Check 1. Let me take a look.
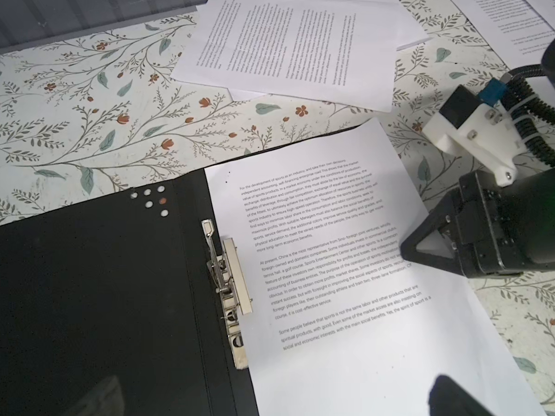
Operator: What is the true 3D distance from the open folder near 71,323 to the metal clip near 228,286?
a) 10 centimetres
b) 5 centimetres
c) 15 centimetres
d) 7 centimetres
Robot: c
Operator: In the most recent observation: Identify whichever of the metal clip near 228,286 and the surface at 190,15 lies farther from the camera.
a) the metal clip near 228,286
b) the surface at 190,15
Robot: b
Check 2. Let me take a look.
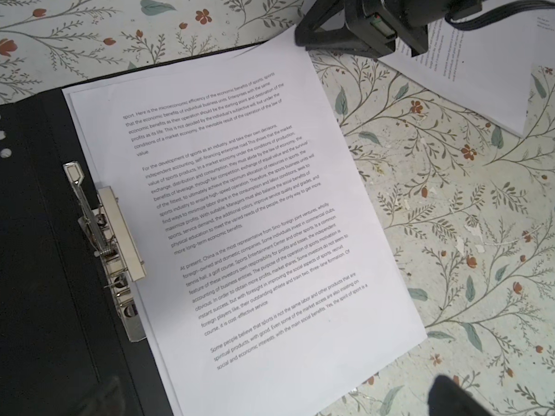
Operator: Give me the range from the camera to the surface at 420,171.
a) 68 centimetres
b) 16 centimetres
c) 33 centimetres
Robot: c
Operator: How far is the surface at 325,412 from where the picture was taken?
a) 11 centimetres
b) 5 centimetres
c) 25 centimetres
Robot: c
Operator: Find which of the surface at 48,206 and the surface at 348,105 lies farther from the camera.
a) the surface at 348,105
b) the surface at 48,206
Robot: a
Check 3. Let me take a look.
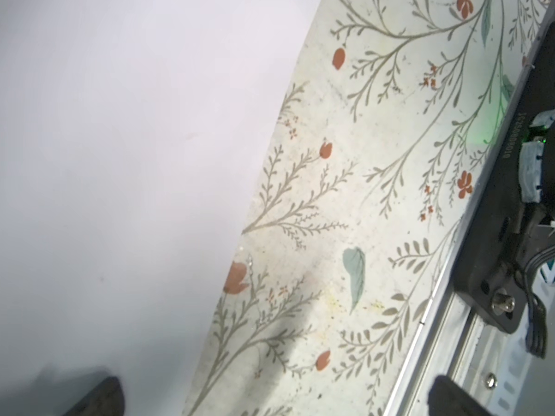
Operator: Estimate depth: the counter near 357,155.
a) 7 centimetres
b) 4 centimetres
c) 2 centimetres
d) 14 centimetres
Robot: d
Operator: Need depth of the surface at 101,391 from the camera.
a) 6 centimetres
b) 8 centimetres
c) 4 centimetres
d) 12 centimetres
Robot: b
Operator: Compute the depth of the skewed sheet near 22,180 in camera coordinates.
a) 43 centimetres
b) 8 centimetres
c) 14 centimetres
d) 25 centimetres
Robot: b
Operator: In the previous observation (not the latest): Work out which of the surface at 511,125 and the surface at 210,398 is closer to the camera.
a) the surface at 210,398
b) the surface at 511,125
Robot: a
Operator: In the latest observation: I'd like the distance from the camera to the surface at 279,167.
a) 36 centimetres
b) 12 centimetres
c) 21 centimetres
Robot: b
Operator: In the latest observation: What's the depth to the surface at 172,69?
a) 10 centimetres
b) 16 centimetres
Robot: a
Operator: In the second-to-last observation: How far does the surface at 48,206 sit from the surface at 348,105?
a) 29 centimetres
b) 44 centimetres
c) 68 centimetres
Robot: a
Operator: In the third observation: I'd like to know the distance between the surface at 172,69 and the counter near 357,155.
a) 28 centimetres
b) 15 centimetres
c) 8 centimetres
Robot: c
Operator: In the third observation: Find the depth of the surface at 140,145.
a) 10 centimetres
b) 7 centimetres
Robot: a
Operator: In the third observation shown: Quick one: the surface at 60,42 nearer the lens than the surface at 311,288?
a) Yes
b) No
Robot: a
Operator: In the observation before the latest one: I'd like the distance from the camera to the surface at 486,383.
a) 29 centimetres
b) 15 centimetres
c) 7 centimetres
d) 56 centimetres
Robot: a
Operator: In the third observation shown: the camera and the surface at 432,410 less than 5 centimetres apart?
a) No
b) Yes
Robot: a
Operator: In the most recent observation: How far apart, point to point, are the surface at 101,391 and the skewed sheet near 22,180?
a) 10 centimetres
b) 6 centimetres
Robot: b
